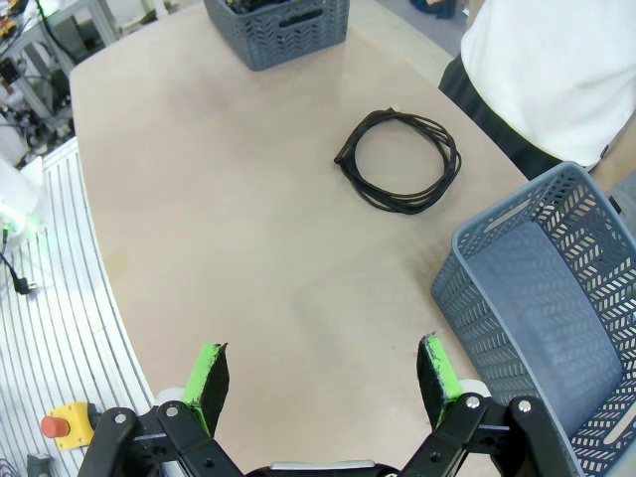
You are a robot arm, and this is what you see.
[request] What's the front-to-back distance from the spot at pixel column 622, row 281 to the spot at pixel column 241, row 154, relative to the camera?
[reply] My estimate is 18.1 cm.
[request] From this vantage point, how far off is the spot at pixel column 185, row 305?
[reply] About 42.2 cm from the camera.
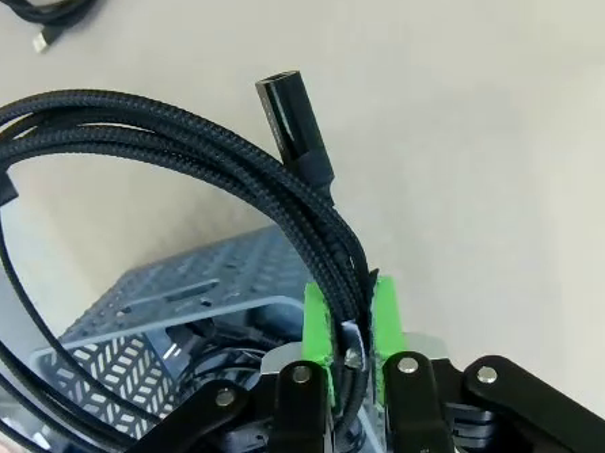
[request] From this vantage point, how far off is the spot at pixel column 342, row 252?
[reply] About 13.8 cm from the camera.
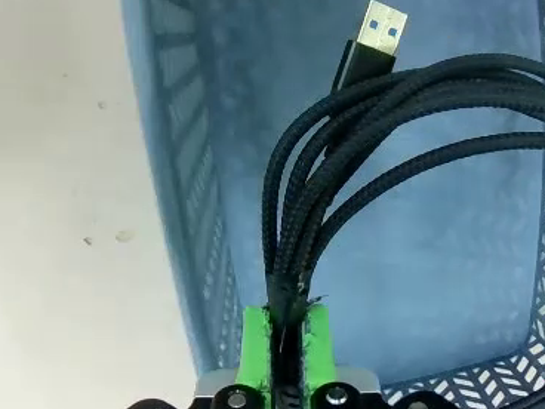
[request] From this vantage point, how far off is the spot at pixel column 206, row 234?
[reply] About 22.4 cm from the camera.
